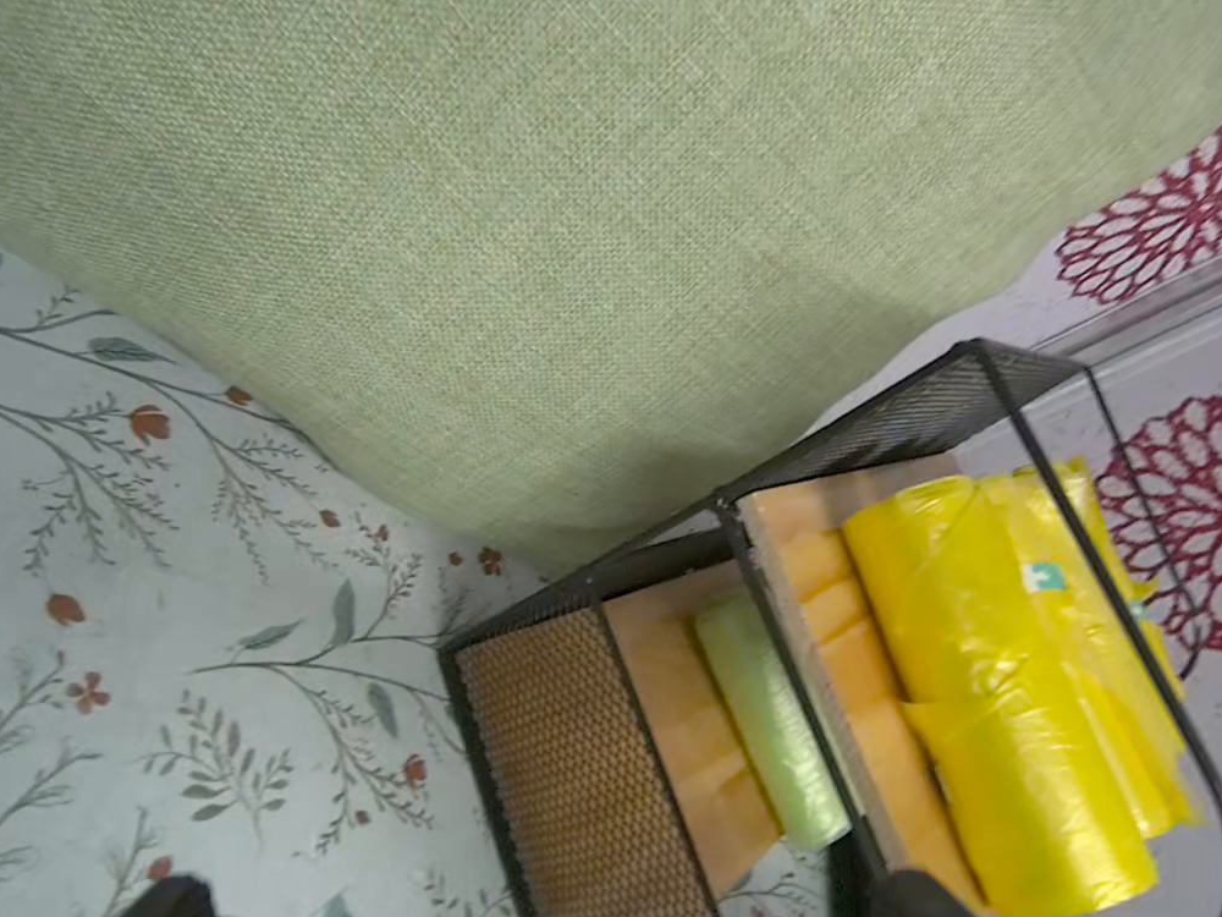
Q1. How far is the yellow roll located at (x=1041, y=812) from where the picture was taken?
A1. Measured from the camera, the yellow roll located at (x=1041, y=812) is 25.6 cm away.

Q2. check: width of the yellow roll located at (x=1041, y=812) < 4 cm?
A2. No

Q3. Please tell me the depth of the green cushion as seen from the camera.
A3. The depth of the green cushion is 21.1 cm.

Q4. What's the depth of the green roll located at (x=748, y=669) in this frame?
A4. Relative to the camera, the green roll located at (x=748, y=669) sits at a depth of 46.2 cm.

